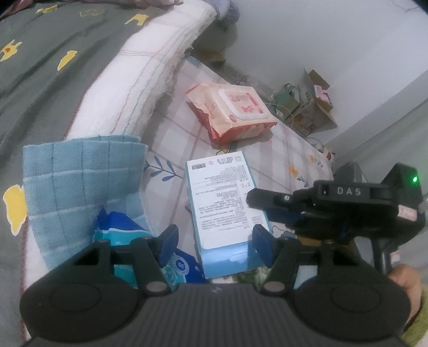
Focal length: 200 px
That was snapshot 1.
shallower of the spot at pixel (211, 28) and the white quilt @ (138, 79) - The white quilt @ (138, 79).
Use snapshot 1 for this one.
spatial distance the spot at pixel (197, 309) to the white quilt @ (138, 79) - 0.260 metres.
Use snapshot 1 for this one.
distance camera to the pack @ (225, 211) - 0.176 metres.
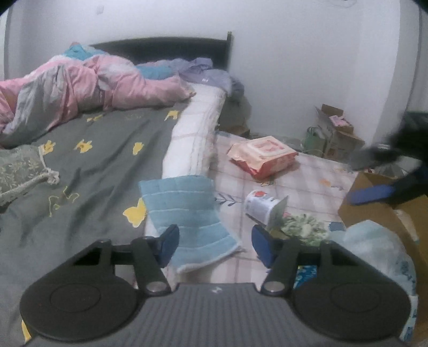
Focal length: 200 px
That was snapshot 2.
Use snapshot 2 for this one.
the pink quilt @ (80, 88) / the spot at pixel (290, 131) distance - 1.812 metres.
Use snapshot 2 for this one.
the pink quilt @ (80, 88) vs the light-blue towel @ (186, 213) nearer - The light-blue towel.
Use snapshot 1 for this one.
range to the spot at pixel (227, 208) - 0.177 metres.
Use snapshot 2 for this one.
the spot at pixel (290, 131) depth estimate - 1.858 metres.
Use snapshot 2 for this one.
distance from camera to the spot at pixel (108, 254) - 0.076 metres.
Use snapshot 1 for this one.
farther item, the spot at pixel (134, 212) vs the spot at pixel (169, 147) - The spot at pixel (169, 147).
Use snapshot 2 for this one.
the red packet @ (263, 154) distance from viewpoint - 0.465 metres.
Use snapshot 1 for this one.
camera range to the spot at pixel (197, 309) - 0.049 metres.
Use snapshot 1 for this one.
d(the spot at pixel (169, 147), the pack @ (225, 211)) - 0.148 metres.
